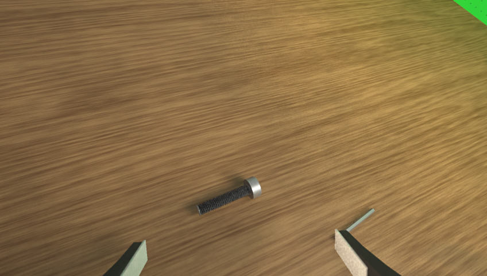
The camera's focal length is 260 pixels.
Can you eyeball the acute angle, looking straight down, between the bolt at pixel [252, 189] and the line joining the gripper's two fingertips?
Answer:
24°
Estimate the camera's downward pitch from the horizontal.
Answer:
56°
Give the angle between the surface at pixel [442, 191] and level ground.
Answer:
0°
